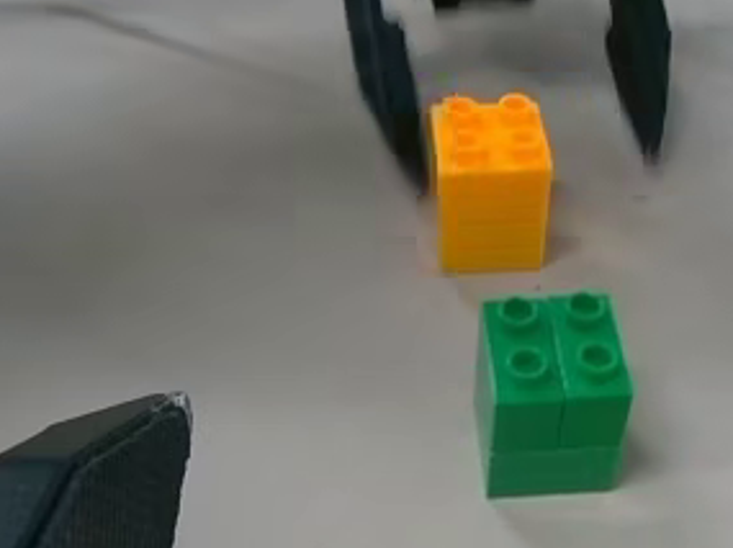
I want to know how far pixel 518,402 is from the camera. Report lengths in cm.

Somewhere near 21.1 centimetres.

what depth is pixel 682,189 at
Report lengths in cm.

It's about 31.1 centimetres away.

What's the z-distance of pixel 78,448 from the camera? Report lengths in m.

Roughly 0.078 metres from the viewpoint.

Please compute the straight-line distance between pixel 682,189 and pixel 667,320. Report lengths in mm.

I'd say 57 millimetres.

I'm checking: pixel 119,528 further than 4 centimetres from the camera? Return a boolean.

true

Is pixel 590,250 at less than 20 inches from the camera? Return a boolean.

true

